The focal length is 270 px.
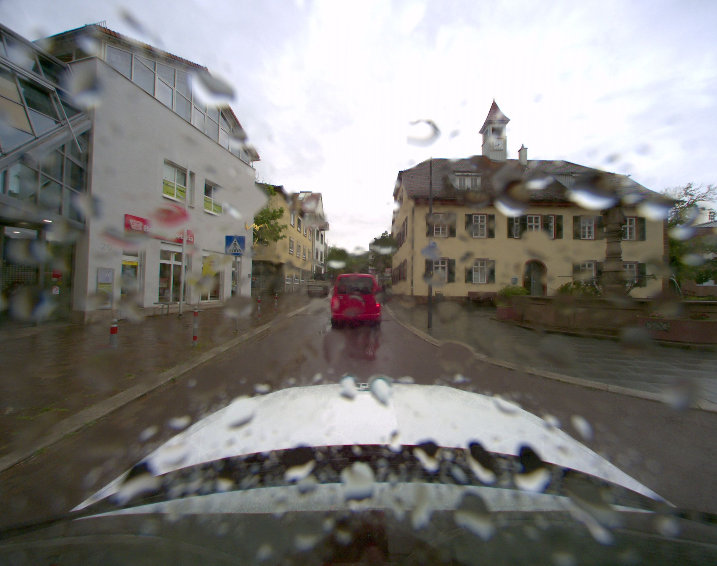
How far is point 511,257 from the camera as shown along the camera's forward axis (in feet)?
59.2

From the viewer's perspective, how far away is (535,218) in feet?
59.6

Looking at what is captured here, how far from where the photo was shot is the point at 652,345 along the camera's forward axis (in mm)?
6196

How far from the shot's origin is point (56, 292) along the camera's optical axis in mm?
8418

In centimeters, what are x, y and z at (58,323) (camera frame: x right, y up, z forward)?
(-945, -130, 832)

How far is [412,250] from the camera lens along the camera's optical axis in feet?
59.3

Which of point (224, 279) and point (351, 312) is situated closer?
point (351, 312)

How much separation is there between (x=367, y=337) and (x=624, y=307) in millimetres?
7194

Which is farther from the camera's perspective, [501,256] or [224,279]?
[501,256]

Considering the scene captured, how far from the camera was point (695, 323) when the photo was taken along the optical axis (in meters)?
6.09

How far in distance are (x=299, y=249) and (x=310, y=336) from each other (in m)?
29.4

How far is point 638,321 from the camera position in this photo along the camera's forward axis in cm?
666

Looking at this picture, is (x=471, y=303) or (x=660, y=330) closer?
(x=660, y=330)

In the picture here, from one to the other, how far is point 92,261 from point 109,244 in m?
0.78

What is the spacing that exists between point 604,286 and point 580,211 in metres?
11.5

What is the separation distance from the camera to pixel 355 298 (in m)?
8.67

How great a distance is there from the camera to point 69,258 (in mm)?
8764

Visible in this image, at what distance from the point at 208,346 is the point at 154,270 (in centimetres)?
705

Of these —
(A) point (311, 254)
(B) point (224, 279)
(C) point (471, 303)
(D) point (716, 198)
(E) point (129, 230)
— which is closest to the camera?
(E) point (129, 230)

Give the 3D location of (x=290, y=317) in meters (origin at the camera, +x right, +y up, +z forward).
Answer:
(-3.08, -1.51, 11.28)

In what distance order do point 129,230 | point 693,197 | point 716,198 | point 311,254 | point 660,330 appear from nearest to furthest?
point 660,330 < point 129,230 < point 716,198 < point 693,197 < point 311,254

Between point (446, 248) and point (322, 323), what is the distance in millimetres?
12163

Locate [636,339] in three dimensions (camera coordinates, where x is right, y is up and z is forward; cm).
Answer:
(662, -139, 651)
